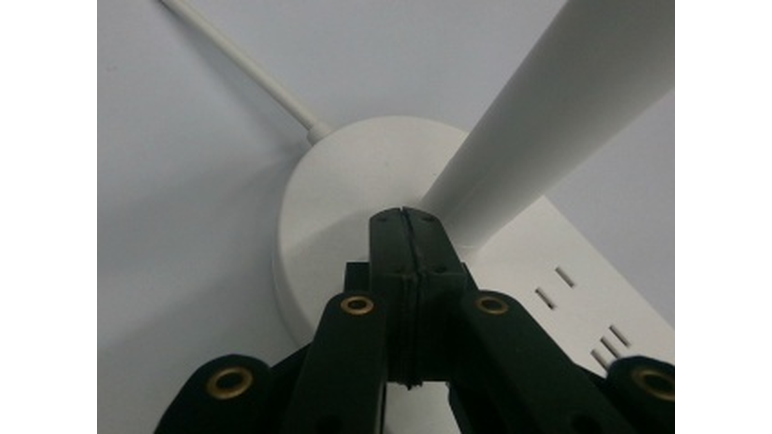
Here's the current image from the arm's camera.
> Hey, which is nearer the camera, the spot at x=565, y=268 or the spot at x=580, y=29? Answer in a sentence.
Of the spot at x=565, y=268 and the spot at x=580, y=29, the camera is closer to the spot at x=580, y=29.
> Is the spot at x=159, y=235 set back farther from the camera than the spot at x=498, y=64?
no
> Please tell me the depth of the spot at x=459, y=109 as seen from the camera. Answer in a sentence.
The estimated depth of the spot at x=459, y=109 from the camera is 207 mm.
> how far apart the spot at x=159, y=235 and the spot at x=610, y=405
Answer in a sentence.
The distance of the spot at x=159, y=235 from the spot at x=610, y=405 is about 132 mm.
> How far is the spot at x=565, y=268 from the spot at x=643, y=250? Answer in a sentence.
Measured in 3D, the distance from the spot at x=565, y=268 to the spot at x=643, y=250 is 89 mm.
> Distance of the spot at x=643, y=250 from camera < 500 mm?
yes
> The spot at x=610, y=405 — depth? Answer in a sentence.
From the lens, the spot at x=610, y=405 is about 51 mm away.
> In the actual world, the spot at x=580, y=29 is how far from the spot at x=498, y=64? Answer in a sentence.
Going straight from the spot at x=580, y=29 to the spot at x=498, y=64 covers 189 mm.
